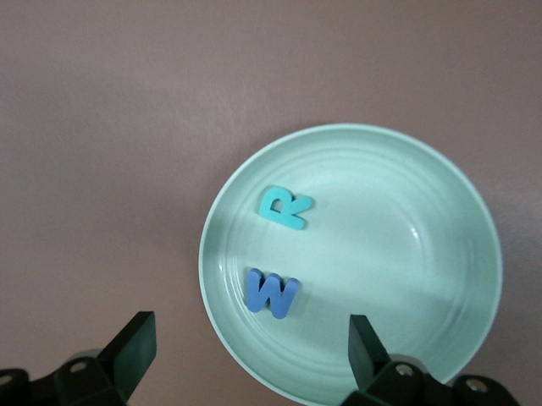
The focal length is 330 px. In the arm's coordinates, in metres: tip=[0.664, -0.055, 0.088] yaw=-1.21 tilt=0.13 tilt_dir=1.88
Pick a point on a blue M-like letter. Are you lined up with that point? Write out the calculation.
Blue M-like letter: pixel (269, 291)
Spot straight below the gripper: (274, 281)
Offset right in the image ≈ -0.004 m
Offset up in the image ≈ -0.007 m
Image right, in the arm's axes = (cos(yaw), sin(yaw)) = (cos(-1.21), sin(-1.21)) = (0.353, -0.936)
Image up, in the arm's axes = (-sin(yaw), cos(yaw)) = (0.936, 0.353)
Move = offset right · image right + offset up · image up = -0.004 · (0.353, -0.936) + (-0.007) · (0.936, 0.353) = (-0.008, 0.001) m
Target = tip + move = (0.664, -0.055) + (-0.008, 0.001) = (0.656, -0.054) m
Distance to move = √((-0.008)² + 0.001²) = 0.008 m
Lined up (within 0.02 m)? 0.008 < 0.02, so yes
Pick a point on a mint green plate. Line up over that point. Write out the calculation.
Mint green plate: pixel (395, 247)
Spot straight below the gripper: (274, 281)
Offset right in the image ≈ 0.088 m
Offset up in the image ≈ 0.026 m
Image right, in the arm's axes = (cos(yaw), sin(yaw)) = (cos(-1.21), sin(-1.21)) = (0.353, -0.936)
Image up, in the arm's axes = (-sin(yaw), cos(yaw)) = (0.936, 0.353)
Move = offset right · image right + offset up · image up = 0.088 · (0.353, -0.936) + 0.026 · (0.936, 0.353) = (0.055, -0.073) m
Target = tip + move = (0.664, -0.055) + (0.055, -0.073) = (0.719, -0.128) m
Distance to move = √(0.055² + (-0.073)²) = 0.091 m
Lined up already (within 0.02 m)? 0.091 ≥ 0.02, so no
